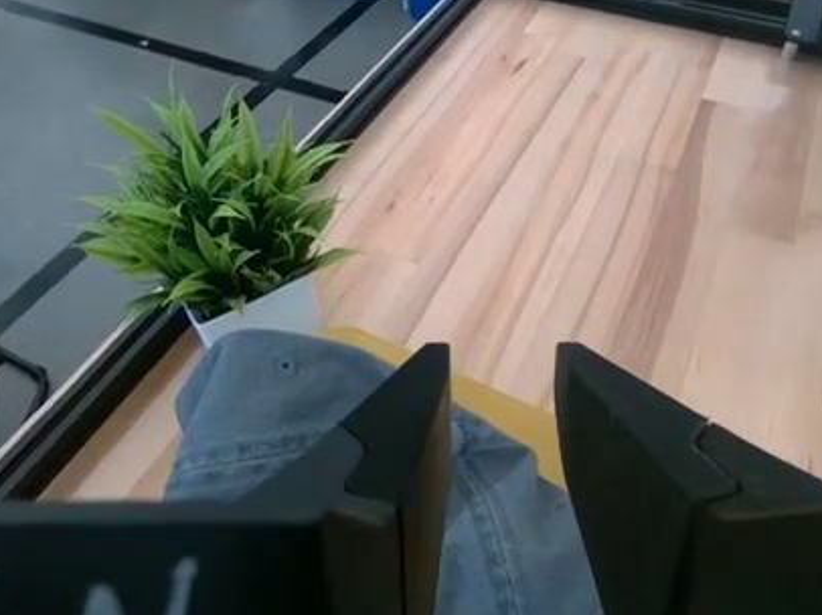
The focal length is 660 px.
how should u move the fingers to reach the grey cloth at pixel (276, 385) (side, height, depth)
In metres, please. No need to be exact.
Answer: 0.08 meters left, 0.07 meters down, 0.12 meters forward
